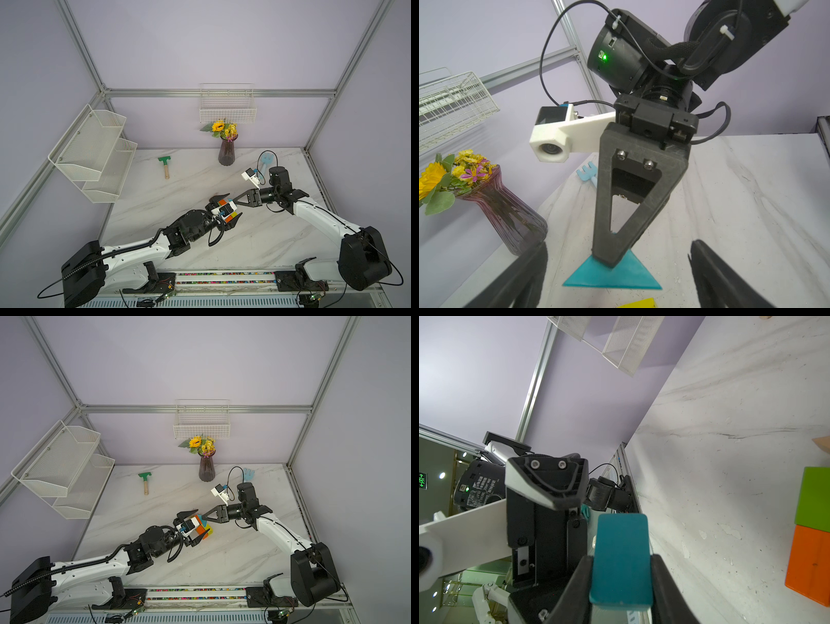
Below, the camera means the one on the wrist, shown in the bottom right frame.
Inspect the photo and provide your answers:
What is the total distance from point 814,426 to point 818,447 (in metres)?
0.04

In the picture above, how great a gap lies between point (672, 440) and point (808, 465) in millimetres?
279

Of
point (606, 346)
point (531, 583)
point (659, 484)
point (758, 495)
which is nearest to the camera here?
point (531, 583)

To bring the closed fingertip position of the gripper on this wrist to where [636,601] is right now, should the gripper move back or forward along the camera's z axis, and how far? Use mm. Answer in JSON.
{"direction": "back", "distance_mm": 22}

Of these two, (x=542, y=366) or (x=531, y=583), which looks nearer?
(x=531, y=583)

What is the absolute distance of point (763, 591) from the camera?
0.22 metres

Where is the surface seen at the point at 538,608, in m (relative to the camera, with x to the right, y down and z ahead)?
(-0.065, 0.098, 0.131)

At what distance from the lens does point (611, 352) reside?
0.56 metres

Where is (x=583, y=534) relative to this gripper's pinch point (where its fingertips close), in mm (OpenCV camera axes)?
(-38, 10, 75)

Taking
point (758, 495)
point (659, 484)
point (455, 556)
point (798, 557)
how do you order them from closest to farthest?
point (455, 556)
point (798, 557)
point (758, 495)
point (659, 484)

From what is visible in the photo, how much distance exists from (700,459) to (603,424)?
468 millimetres

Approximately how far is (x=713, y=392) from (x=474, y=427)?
819 millimetres

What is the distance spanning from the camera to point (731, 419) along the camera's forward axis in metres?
0.33

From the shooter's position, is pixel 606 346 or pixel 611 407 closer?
pixel 606 346

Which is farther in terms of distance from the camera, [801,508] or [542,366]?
[542,366]

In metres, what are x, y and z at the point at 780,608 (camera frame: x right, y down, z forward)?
(0.174, 0.144, 0.201)

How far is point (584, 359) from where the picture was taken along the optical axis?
0.58 meters

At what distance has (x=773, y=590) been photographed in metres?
0.21

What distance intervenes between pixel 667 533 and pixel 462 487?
0.35 metres

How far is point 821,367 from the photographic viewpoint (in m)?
0.24

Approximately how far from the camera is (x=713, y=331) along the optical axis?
46.8 cm

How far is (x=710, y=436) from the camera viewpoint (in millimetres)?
361

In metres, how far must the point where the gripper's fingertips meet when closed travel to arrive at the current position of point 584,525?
0.08

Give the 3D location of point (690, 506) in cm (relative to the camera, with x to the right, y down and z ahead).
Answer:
(13.2, 6.6, 35.0)

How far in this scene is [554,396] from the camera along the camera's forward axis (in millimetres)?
634

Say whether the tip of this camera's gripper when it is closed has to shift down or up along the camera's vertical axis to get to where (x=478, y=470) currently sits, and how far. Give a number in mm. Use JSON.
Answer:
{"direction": "up", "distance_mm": 48}

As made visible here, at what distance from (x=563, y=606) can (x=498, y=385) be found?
0.74 m
